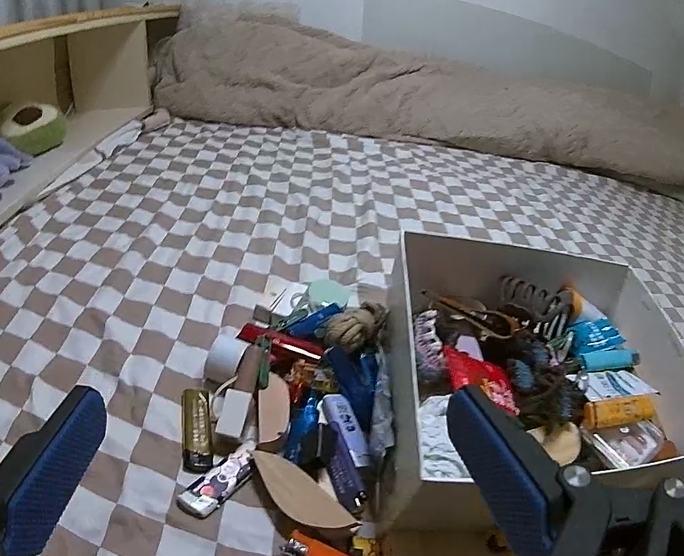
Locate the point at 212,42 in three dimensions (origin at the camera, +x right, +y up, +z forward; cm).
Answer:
(-31.4, 61.5, 89.9)

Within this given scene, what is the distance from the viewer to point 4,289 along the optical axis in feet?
1.199

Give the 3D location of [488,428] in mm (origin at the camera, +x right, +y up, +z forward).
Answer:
(37, -36, 91)

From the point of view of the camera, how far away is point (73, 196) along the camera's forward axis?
0.563 m

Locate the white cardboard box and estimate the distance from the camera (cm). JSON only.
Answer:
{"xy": [437, 495], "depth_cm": 21.0}

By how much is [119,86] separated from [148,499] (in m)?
1.034

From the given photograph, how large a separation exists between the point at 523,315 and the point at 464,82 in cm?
88.9

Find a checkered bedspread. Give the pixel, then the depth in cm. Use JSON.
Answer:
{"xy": [211, 229], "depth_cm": 57.0}

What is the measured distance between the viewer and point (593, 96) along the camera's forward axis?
101.2 cm

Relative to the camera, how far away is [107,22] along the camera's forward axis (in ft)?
2.085

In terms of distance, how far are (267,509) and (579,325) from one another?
0.371m

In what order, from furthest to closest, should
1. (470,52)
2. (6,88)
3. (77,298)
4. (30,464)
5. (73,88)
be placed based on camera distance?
(470,52) → (73,88) → (6,88) → (77,298) → (30,464)

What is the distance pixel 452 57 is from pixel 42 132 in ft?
3.889

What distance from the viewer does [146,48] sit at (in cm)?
83.5

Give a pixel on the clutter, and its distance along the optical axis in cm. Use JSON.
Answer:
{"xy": [311, 402], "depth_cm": 34.7}

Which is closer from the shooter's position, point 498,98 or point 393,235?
point 393,235

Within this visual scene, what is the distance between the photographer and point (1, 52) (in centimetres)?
55.2

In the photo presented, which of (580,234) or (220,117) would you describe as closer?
(580,234)

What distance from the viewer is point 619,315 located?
1.402 ft

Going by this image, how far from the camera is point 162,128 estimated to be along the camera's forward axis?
2.810 ft
